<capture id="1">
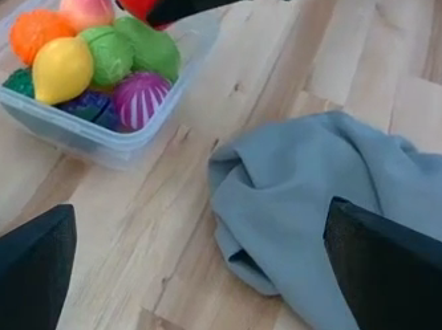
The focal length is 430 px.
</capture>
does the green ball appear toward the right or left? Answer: Left
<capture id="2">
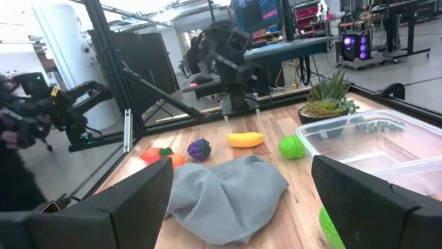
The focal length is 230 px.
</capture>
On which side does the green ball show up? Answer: Right
